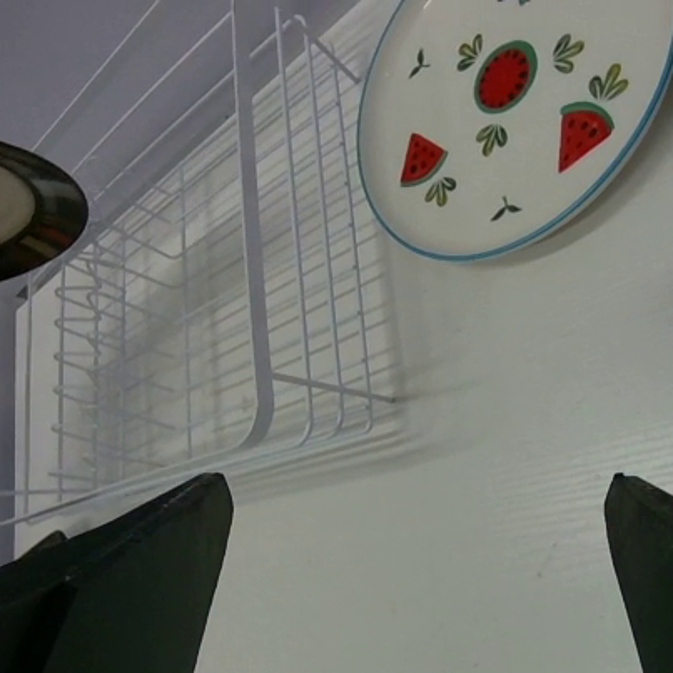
For the next grasp on the plate at (506, 109), shift left or shift right? right
Determine the left-right offset of the rack at (212, 318) from the fingertips. left by 16.7 centimetres
Along the approach vector, what's the offset from the TCP to the rack at (212, 318)? 32.1 centimetres
Teleop check — nudging the hand 14 centimetres forward, would it still be short of the plate at (506, 109)? yes
